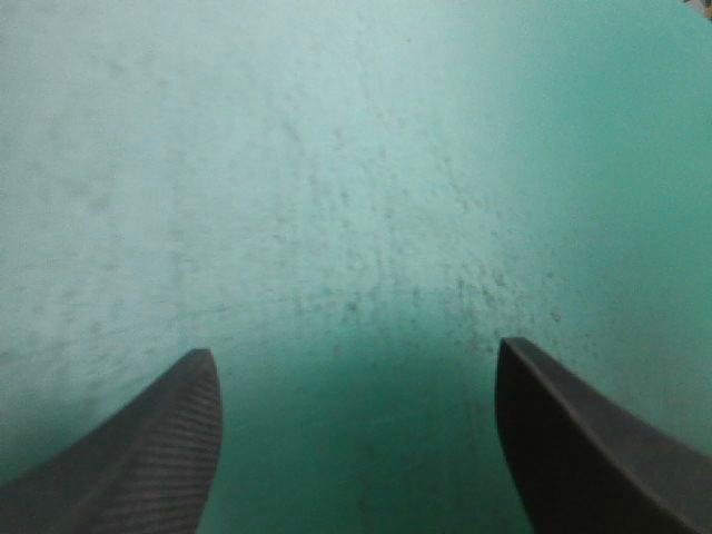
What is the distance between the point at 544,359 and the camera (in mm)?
105

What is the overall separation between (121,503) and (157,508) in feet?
0.046

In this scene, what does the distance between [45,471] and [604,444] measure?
7.6cm

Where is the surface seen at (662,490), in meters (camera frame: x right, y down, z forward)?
(0.036, 0.029, 0.065)

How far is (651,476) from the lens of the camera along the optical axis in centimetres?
6.8

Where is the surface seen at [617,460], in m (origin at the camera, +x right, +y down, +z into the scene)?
(0.035, 0.029, 0.072)

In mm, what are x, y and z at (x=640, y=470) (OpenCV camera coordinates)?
(36, 29, 70)

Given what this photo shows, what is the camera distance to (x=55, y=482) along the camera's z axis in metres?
0.071

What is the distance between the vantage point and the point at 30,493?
0.068m

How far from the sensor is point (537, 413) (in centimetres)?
9.6

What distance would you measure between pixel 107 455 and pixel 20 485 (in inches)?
0.42

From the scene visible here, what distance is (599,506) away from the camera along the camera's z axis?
0.247ft

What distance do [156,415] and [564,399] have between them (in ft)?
0.214

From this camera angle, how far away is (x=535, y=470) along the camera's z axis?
0.325 feet

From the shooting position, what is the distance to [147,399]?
0.094 m

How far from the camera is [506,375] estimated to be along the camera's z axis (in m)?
0.111

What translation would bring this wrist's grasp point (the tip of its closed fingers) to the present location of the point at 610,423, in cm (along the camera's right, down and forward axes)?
(3.7, -0.4, -3.8)

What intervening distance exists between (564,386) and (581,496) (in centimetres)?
1.8

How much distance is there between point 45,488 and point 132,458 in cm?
1.1
